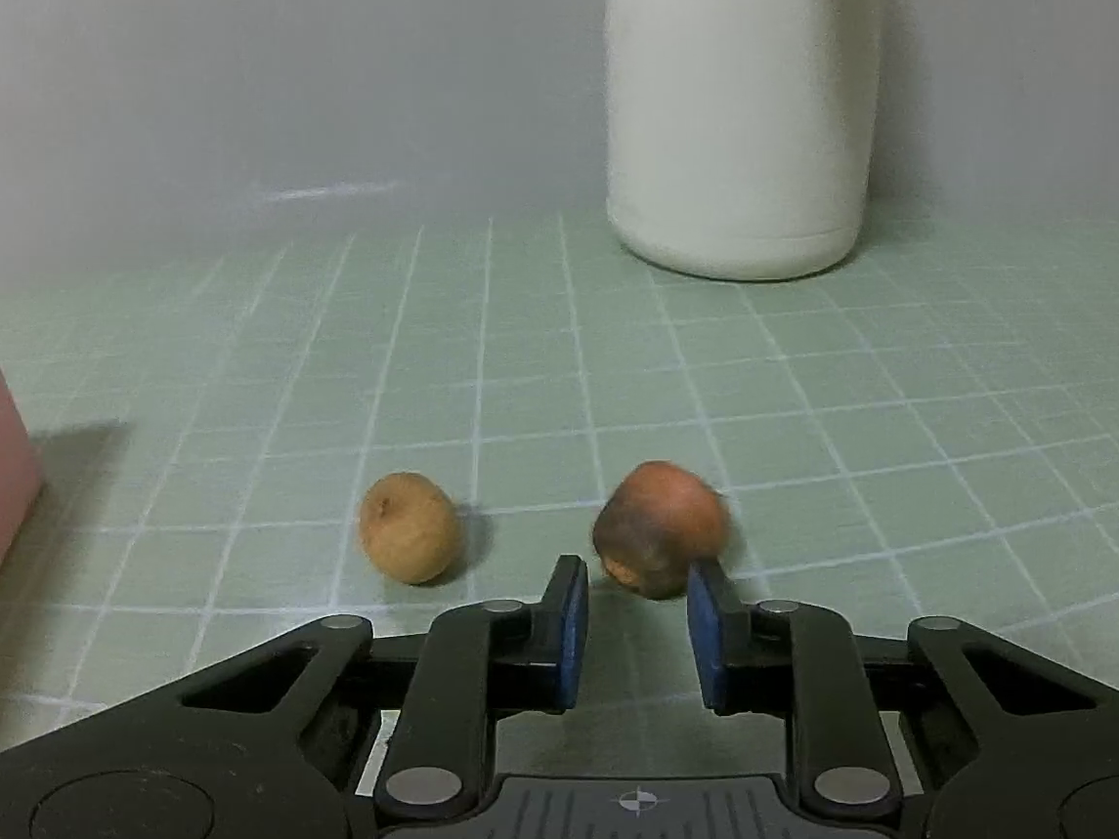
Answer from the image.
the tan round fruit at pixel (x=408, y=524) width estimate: 27 millimeters.
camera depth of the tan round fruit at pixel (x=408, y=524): 167 millimeters.
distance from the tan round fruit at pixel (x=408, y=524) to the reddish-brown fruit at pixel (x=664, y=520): 61 millimeters.
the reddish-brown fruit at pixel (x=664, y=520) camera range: 157 millimeters.
